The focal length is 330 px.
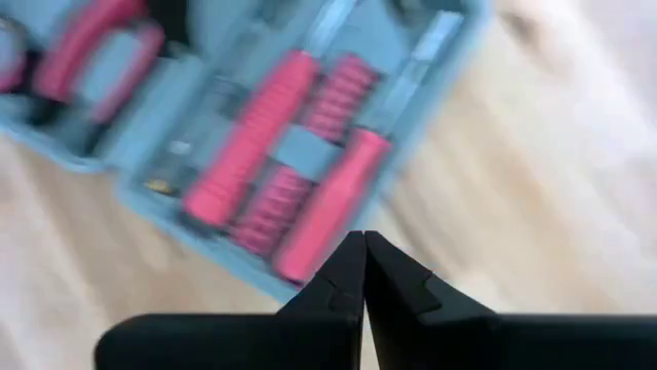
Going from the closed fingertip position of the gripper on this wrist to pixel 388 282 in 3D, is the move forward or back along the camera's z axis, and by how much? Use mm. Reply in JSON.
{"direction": "back", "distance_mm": 36}

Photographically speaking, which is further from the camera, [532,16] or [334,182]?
[532,16]

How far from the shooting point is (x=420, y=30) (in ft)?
0.623

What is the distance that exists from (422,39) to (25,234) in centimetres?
25.3

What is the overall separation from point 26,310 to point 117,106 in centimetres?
12.7

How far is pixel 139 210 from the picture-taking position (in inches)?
6.92

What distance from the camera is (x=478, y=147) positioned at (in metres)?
0.203

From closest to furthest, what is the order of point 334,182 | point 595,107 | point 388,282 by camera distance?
point 388,282 → point 334,182 → point 595,107

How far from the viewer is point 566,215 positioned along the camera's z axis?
20.3 cm

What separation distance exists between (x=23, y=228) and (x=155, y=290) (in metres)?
0.083

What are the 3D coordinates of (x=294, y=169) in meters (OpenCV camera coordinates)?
(-0.020, -0.009, 0.178)

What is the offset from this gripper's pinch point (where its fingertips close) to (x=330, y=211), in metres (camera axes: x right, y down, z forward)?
(-0.011, -0.006, 0.065)

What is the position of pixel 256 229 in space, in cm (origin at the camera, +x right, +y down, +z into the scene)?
(-4.0, 2.3, 17.6)

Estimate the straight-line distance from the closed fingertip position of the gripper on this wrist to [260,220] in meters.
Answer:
0.083

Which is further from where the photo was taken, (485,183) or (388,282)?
(485,183)

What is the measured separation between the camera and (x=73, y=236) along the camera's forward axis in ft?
0.619

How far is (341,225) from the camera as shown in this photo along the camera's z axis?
0.585ft

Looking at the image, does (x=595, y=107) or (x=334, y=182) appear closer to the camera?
(x=334, y=182)

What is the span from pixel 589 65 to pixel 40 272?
35.4 centimetres

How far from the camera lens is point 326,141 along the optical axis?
0.591ft

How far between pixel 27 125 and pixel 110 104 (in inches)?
1.89

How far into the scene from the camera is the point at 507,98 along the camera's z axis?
0.206 meters

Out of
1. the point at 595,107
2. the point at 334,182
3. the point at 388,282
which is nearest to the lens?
the point at 388,282

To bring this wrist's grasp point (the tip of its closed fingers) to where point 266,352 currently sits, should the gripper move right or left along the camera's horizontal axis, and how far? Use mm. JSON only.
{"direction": "left", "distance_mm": 17}

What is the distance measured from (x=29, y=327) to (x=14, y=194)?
0.246 ft

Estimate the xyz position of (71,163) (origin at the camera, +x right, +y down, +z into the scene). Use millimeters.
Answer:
(-135, -12, 171)

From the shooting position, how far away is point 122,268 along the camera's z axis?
18.9cm
